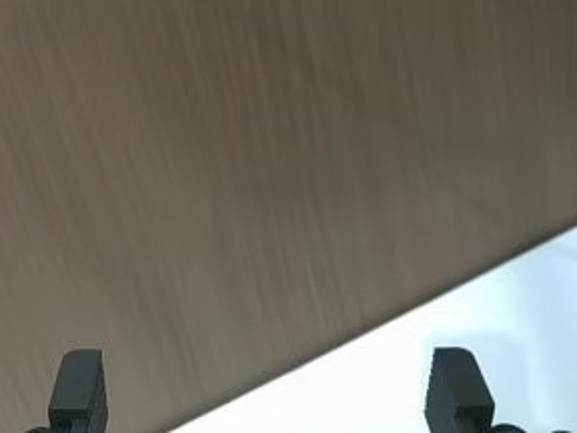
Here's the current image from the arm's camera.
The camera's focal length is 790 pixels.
(1) Distance from camera: which is greater, the surface at (375, 431) or the surface at (1, 89)?
Solution: surface at (375, 431)
(2) Distance of the surface at (337, 409) from the lens? Give it in m. Digits only.
Solution: 0.411
(3) Tell me how far into the scene the surface at (89, 121) sits, measured from the camera. Give it in m. Digits only.
Solution: 0.355
(4) depth from camera for the surface at (249, 369)
Give it in m. Digits only.
Solution: 0.440
(5) Compute the depth of the surface at (537, 23) in camera coordinates. Give it in m. Digits only.
Solution: 0.466
